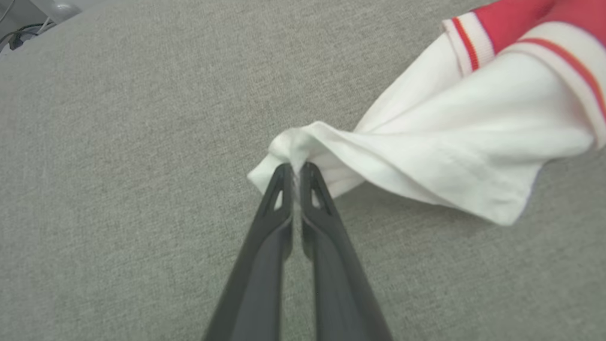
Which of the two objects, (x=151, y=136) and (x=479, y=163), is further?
(x=151, y=136)

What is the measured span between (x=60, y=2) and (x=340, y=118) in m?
0.533

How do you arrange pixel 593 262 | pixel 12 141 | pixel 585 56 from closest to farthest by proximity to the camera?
1. pixel 585 56
2. pixel 593 262
3. pixel 12 141

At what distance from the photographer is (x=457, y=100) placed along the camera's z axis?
10.4cm

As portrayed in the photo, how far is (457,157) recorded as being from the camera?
10.0 cm

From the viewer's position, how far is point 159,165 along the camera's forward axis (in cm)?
15.8

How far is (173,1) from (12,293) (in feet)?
0.702

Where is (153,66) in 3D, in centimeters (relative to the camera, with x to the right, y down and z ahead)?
(-9.9, -6.9, 18.2)

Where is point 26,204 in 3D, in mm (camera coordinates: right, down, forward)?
(-170, 21, 165)

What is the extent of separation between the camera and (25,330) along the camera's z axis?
0.463 ft

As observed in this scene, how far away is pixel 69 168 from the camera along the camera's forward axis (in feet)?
0.549

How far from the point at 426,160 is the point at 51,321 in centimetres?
19.2

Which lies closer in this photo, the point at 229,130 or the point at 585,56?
the point at 585,56

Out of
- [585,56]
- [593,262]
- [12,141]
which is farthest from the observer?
[12,141]

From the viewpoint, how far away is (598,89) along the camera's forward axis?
96mm

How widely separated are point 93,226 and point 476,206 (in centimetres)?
18.4

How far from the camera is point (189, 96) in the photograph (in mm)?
169

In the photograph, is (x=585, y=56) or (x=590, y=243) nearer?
(x=585, y=56)

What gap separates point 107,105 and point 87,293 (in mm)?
112

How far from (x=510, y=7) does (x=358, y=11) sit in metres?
0.077

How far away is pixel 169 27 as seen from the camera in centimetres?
19.4

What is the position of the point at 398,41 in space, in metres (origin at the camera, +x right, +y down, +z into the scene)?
(0.053, -0.073, 0.162)

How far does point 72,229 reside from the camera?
154 mm
